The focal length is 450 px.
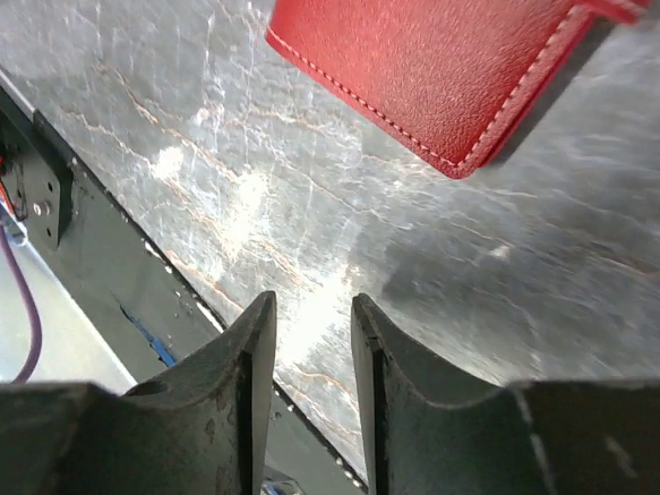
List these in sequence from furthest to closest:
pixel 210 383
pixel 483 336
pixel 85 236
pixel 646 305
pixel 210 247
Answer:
pixel 85 236
pixel 210 247
pixel 483 336
pixel 646 305
pixel 210 383

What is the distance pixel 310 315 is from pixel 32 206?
23.5 cm

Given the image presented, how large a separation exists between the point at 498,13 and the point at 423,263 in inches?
2.84

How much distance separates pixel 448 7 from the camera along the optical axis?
3.85 inches

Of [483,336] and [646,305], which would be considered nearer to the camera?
[646,305]

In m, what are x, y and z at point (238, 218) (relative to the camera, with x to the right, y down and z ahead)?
(-0.039, -0.012, 0.187)

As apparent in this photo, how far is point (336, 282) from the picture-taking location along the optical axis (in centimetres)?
16.6

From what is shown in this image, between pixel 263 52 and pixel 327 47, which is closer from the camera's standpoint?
pixel 327 47

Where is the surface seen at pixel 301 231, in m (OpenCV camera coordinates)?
(-0.011, -0.006, 0.168)

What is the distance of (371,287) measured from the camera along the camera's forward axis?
0.156m

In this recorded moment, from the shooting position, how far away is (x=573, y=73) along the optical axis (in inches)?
4.00

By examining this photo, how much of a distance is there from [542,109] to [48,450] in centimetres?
11.5

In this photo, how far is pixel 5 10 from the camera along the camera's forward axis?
25.3 cm

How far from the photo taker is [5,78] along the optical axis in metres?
0.282

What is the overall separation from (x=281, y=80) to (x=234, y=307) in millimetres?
107

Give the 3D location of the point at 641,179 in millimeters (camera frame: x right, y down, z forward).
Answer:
(70, -15, 101)

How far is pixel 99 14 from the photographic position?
7.87 inches

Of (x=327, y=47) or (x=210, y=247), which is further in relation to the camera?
(x=210, y=247)

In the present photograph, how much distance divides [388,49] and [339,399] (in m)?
0.137

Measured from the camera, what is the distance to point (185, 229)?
0.700ft

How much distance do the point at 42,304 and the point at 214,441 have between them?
376 millimetres

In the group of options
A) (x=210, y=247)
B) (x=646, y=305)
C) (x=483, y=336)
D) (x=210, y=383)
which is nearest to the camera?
(x=210, y=383)

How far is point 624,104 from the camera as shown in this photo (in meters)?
0.098
